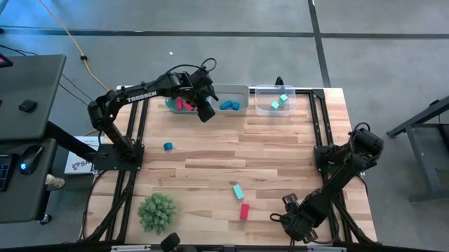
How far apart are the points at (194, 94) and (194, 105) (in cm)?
6.2
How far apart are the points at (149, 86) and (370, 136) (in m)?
0.68
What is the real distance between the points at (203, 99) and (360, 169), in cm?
56.8
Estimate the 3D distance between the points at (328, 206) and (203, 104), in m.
0.56
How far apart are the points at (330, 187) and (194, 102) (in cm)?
54.4
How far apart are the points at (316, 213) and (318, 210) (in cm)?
1.2
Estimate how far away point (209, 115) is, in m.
0.85
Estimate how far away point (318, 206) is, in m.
0.68
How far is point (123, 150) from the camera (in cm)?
89.2
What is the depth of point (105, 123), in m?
0.68
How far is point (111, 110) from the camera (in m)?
0.67
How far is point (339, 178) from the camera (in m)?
0.65
